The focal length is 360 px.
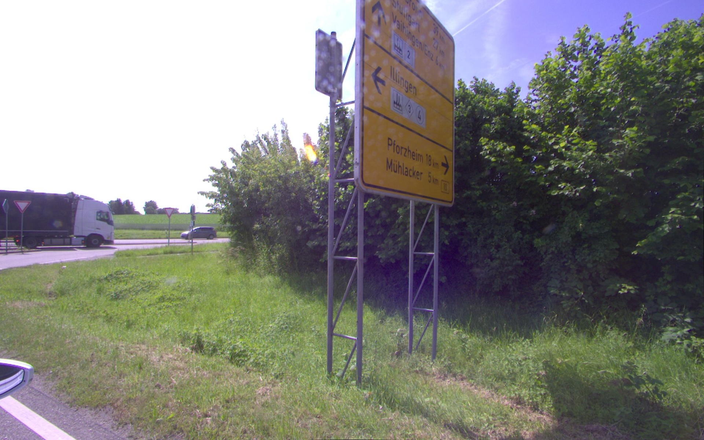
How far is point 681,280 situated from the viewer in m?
6.15

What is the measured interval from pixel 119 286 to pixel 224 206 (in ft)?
20.4

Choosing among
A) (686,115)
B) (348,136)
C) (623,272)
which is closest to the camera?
(348,136)

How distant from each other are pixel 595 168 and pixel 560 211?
4.59ft

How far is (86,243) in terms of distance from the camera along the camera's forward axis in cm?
2928

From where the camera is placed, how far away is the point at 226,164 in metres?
14.9

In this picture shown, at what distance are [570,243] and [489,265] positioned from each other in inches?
54.6

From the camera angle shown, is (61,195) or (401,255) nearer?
(401,255)

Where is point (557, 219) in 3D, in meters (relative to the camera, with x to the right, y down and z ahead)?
(4.05, -0.14, 7.10)

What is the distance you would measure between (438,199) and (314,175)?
212 inches

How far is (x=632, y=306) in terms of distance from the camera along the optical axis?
607cm

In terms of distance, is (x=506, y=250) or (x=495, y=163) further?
(x=495, y=163)

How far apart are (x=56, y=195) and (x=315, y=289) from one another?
91.1 ft

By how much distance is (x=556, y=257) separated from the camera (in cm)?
666

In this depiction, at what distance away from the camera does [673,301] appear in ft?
17.8

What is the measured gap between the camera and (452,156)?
18.6ft

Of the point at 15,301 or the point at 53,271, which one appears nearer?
the point at 15,301

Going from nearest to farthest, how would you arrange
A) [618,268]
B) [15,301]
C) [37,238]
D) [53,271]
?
[618,268], [15,301], [53,271], [37,238]

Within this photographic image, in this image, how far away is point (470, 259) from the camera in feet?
24.3

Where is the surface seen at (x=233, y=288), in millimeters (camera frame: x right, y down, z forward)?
(-3024, 1496, 9120)

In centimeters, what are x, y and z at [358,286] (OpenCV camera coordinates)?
(16, 141, 877)

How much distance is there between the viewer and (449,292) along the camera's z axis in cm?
786

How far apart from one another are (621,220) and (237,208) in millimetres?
11910
